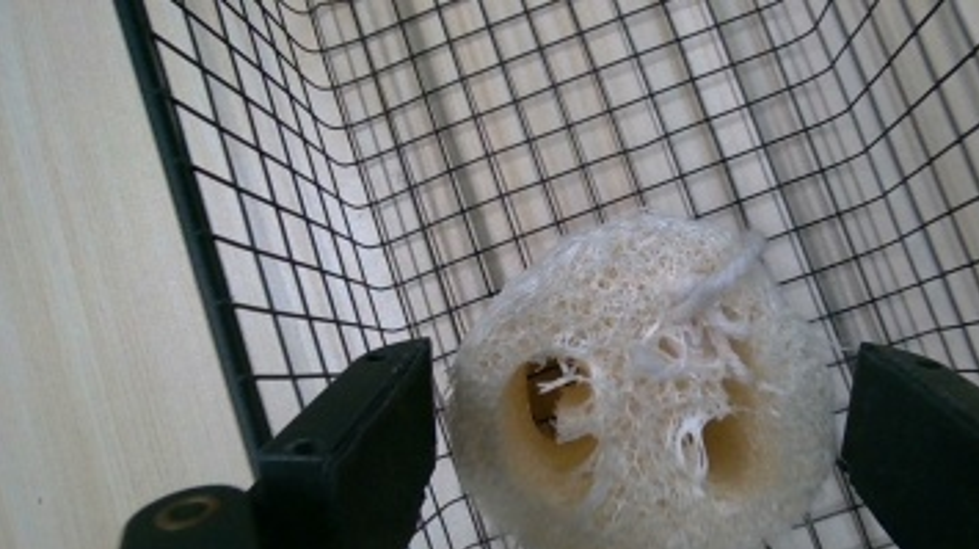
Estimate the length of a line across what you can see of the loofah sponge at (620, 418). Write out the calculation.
True span ≈ 5.9 cm
Opposite edges: (480, 506), (788, 313)
Span in the image = √((788 − 480)² + (506 − 313)²) = 363 px
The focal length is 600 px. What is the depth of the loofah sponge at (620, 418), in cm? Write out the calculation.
Distance from the camera = focal length × true span ÷ span in the image = 600 × 5.9 ÷ 363 = 9.8 cm
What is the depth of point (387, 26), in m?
0.185
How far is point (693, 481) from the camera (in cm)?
9.4
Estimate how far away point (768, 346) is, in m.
0.091
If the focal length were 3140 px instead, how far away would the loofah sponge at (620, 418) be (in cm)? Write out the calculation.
Distance from the camera = focal length × true span ÷ span in the image = 3140 × 5.9 ÷ 363 = 51.0 cm
